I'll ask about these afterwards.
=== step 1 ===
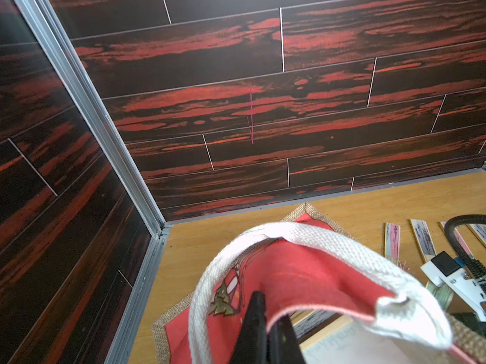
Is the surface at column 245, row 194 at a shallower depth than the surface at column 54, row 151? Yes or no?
No

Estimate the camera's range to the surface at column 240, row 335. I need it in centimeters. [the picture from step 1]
6.7 centimetres

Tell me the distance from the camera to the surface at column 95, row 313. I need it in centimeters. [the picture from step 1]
46.6 centimetres

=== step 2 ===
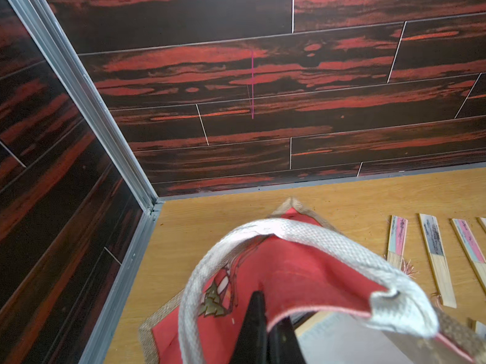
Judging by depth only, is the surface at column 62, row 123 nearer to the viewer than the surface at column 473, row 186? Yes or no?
Yes

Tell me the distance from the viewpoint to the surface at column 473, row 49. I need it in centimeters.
40.0 centimetres

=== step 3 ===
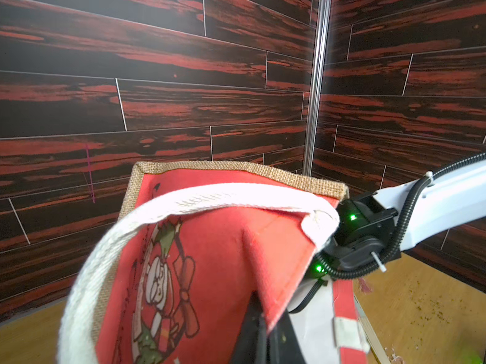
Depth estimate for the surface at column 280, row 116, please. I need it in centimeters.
82.8 centimetres

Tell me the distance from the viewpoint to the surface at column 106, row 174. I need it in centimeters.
55.0 centimetres

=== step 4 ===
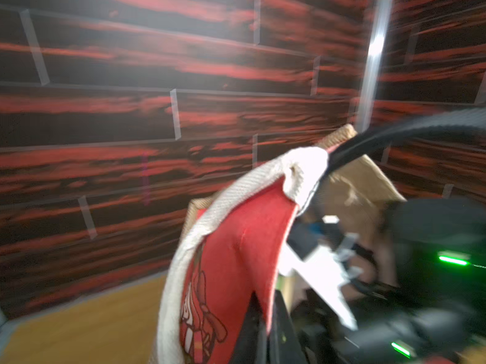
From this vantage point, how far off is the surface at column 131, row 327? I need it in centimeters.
49.7 centimetres

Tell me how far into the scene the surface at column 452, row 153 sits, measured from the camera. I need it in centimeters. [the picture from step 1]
61.7 centimetres

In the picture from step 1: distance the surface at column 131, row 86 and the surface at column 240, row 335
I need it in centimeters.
55.4 centimetres

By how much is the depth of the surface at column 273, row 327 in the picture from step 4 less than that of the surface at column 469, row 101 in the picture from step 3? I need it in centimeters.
43.8 centimetres

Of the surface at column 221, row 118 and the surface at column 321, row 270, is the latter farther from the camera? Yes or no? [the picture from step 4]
No

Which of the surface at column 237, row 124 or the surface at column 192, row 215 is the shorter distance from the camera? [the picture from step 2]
The surface at column 237, row 124

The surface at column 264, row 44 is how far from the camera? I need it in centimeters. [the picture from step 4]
55.8 centimetres

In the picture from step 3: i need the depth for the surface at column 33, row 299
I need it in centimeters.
54.3 centimetres

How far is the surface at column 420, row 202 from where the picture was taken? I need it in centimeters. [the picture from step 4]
15.5 centimetres

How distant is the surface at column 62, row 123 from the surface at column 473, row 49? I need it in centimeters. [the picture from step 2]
86.6 centimetres

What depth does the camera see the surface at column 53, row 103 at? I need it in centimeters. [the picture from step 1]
44.2 centimetres

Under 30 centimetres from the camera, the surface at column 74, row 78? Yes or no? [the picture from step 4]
No

